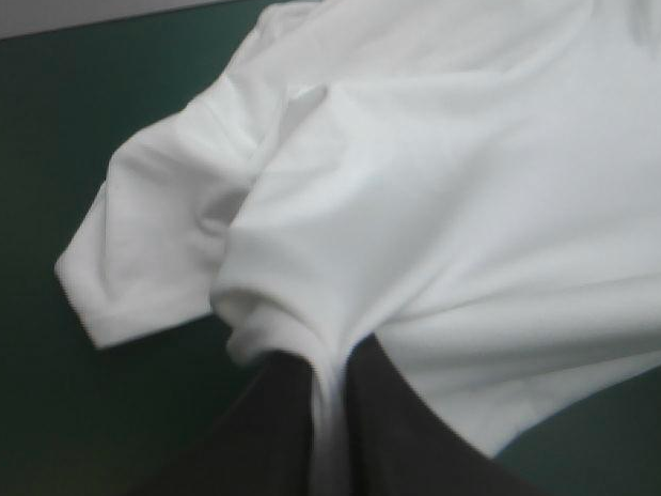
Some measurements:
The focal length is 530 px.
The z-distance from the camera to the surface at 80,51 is 356 mm.
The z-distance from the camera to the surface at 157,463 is 291 mm.
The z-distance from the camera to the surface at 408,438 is 74 mm.
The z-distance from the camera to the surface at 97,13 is 359 mm.
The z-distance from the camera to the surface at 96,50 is 357 mm.
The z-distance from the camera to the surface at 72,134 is 342 mm.
